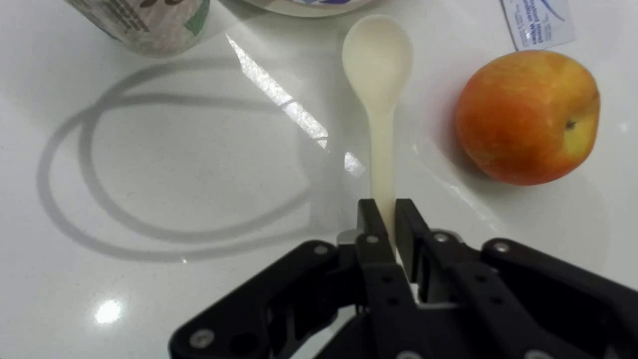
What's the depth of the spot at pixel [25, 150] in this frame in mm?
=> 191 millimeters.
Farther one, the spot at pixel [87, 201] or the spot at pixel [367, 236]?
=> The spot at pixel [87, 201].
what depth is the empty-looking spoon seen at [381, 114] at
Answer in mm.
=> 187 millimeters.
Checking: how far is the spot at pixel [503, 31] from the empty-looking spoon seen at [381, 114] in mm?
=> 133 millimeters.
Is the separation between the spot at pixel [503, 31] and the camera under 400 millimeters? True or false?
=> True.
